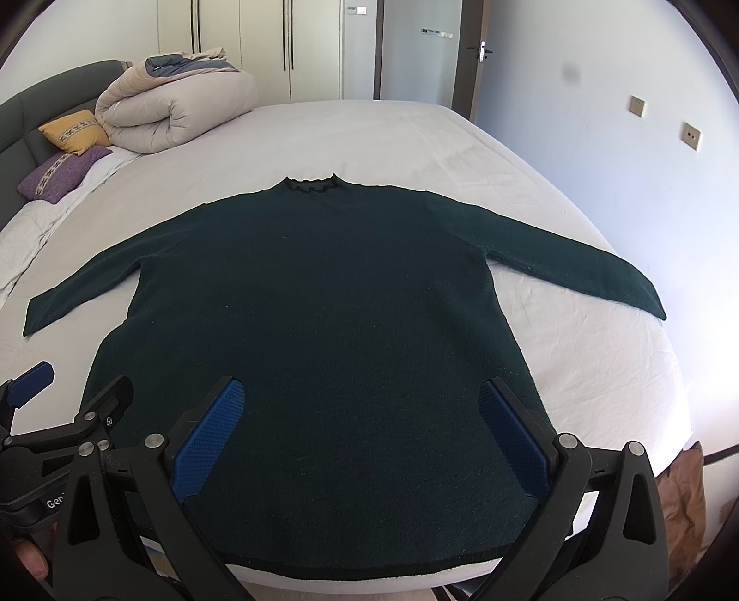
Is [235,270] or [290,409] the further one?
[235,270]

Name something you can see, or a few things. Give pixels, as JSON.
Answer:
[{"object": "hem", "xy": [369, 572]}]

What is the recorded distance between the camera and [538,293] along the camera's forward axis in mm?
417

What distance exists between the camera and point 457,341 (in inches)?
13.29

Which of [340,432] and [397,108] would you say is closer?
[340,432]

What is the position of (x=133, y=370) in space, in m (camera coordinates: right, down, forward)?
(-0.302, 0.090, 0.280)

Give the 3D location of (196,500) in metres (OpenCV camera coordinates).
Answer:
(-0.166, 0.197, 0.198)

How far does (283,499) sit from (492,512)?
19.8 centimetres

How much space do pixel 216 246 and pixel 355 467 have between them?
40.9 centimetres

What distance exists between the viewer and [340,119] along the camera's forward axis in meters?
1.13

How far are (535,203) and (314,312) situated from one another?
63.8 cm

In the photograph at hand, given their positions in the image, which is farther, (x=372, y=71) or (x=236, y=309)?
(x=372, y=71)

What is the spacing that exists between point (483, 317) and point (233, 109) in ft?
4.99

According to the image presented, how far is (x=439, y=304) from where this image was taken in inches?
14.71

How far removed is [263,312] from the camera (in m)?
0.36

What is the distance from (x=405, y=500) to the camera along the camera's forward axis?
215 mm

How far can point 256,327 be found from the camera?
13.48 inches

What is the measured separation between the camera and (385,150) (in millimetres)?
831
